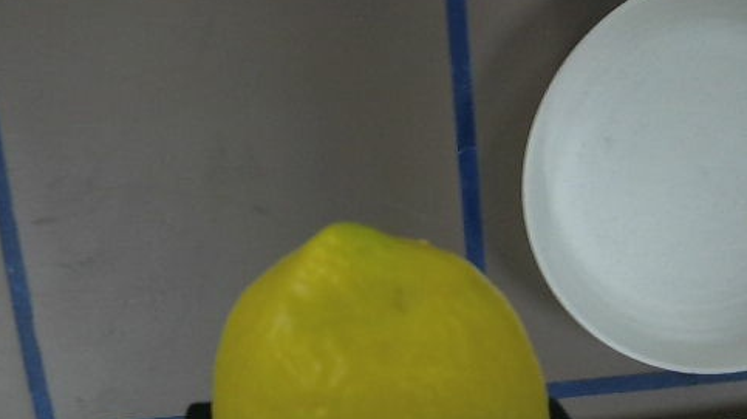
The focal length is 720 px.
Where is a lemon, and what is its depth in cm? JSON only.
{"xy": [382, 407], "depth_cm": 13.1}
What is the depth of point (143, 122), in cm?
36.0
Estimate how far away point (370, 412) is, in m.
0.131
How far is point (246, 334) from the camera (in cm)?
14.6
